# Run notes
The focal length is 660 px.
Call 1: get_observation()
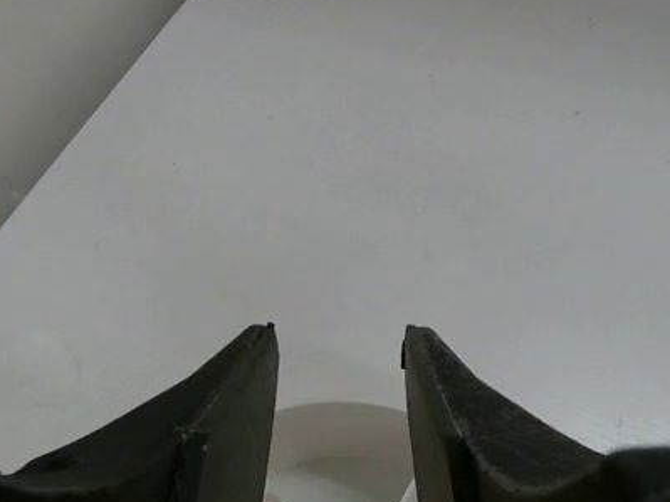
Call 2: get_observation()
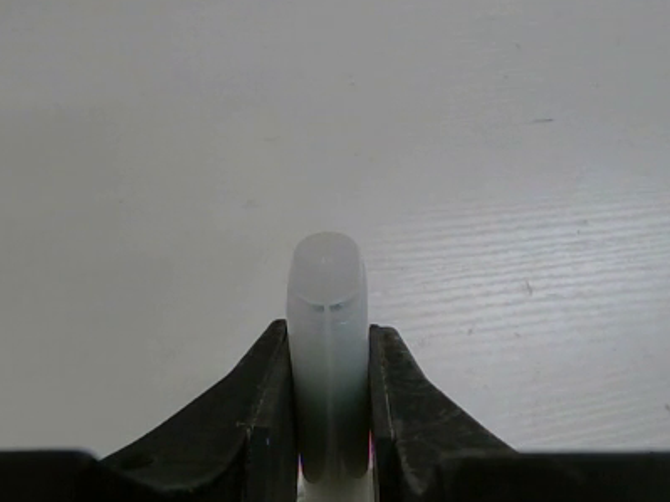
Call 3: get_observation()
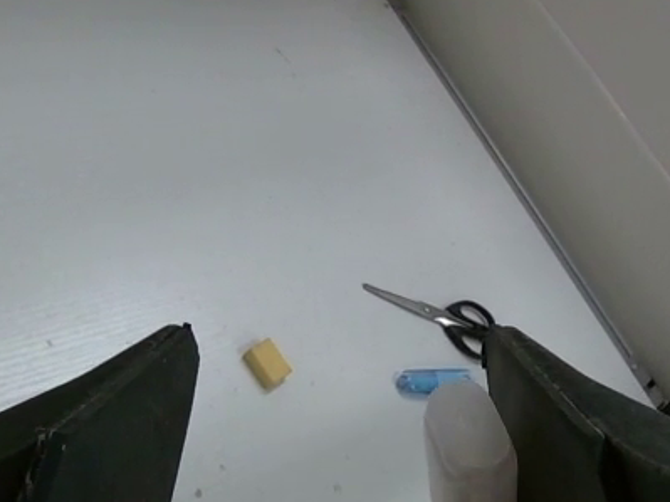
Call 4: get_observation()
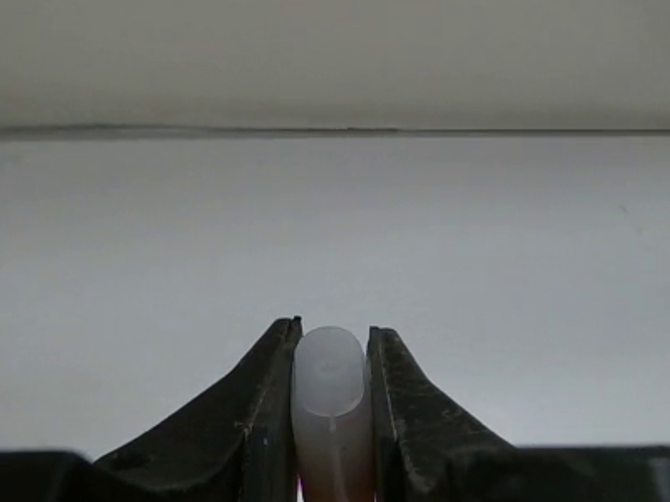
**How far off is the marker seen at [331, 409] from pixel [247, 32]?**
around 54.9 centimeters

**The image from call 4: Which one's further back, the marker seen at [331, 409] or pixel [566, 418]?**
pixel [566, 418]

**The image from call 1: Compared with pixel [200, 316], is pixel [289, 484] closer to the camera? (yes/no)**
yes

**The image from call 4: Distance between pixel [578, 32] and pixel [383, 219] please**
around 29.4 centimeters

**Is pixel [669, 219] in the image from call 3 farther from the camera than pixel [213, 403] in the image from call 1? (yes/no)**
yes

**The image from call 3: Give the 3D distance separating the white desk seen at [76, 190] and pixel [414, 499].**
around 34.9 centimeters

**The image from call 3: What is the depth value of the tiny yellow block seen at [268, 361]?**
around 49.2 centimeters

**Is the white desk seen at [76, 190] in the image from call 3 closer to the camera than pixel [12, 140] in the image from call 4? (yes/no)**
yes

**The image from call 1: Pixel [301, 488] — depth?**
around 22.4 centimeters

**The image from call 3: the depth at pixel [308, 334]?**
around 54.0 centimeters

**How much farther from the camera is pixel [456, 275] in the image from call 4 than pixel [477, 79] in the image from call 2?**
27.8 centimeters

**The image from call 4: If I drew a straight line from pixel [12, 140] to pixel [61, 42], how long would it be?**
around 10.3 centimeters

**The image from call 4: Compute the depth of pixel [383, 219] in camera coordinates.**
around 63.1 centimeters

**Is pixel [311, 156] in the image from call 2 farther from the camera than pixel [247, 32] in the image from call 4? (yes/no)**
no

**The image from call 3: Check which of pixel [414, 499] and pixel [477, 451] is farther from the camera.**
pixel [414, 499]

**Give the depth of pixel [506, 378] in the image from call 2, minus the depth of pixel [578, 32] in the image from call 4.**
-40.5 centimeters

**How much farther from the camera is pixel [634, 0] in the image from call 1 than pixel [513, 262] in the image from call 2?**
18.0 centimeters

